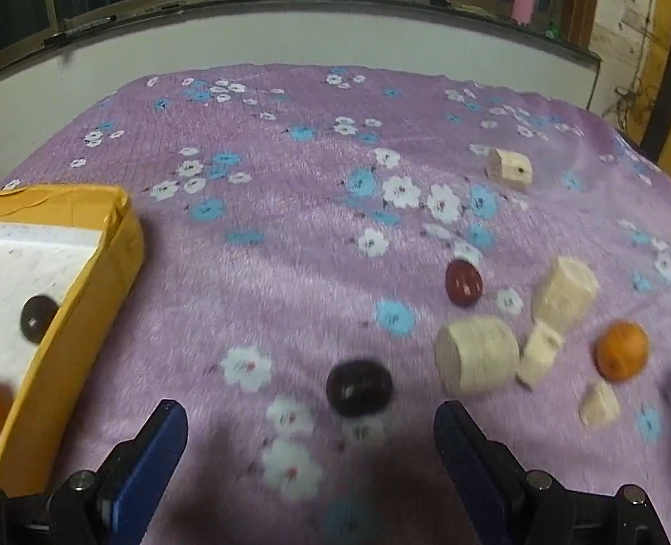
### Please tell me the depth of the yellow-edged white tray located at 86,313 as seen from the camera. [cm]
Roughly 13.2 centimetres.

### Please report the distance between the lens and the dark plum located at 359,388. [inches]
Roughly 5.1 inches.

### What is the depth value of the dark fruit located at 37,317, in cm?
Roughly 13.7 centimetres.

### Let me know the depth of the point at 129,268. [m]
Roughly 0.172 metres.

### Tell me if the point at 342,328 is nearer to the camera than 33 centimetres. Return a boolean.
True

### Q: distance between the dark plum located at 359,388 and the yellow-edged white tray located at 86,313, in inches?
Roughly 4.6 inches.

